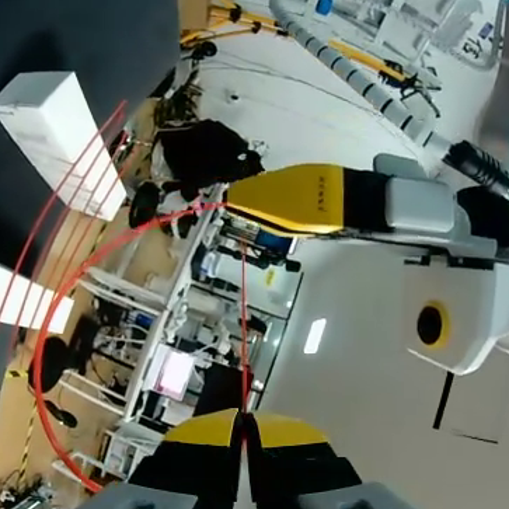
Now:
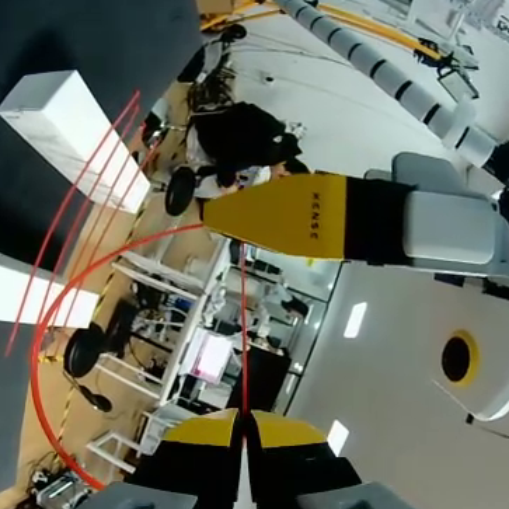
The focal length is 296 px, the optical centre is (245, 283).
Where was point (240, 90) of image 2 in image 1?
[205, 107]
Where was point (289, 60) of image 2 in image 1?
[255, 79]
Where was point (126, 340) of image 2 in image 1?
[88, 356]
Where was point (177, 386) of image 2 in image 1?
[140, 402]
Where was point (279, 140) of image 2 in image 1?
[243, 158]
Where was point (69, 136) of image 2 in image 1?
[60, 136]
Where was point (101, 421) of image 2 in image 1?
[65, 439]
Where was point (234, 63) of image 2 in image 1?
[202, 81]
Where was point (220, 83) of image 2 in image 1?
[187, 100]
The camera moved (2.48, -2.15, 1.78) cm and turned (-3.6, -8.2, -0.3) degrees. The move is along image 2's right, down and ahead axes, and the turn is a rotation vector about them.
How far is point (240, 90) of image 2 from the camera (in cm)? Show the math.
In image 1: (205, 107)
Lens distortion: too large to triangulate
Estimated depth: about 266.3 cm
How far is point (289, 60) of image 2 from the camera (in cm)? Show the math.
In image 1: (255, 79)
Lens distortion: too large to triangulate
Estimated depth: about 206.9 cm
